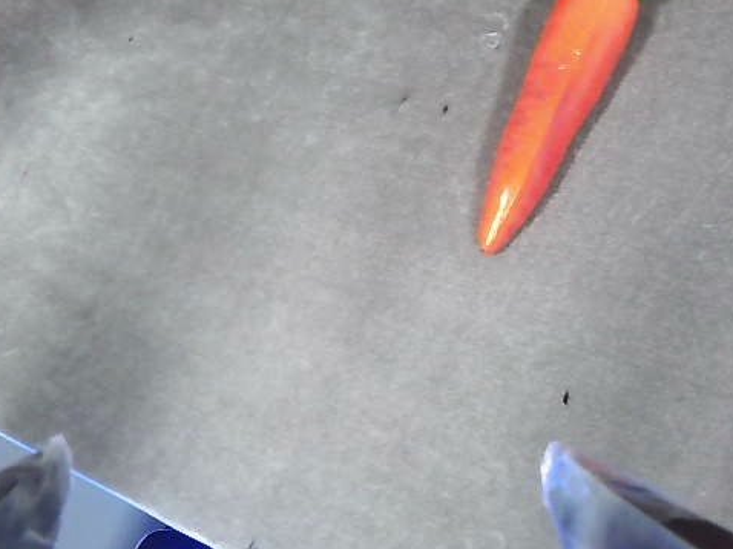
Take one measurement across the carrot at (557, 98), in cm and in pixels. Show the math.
Real span: about 3.5 cm
Edges: (523, 80), (589, 115)
Span in pixels = sqrt((589 - 523)^2 + (115 - 80)^2) = 75 px
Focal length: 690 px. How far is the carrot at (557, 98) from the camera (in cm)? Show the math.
Depth = focal length * real span / span in pixels = 690 * 3.5 / 75 = 32.2 cm
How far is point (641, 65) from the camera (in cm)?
34.6
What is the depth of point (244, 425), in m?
0.350
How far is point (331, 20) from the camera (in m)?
0.406
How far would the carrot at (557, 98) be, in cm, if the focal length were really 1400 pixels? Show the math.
Depth = focal length * real span / span in pixels = 1400 * 3.5 / 75 = 65.3 cm
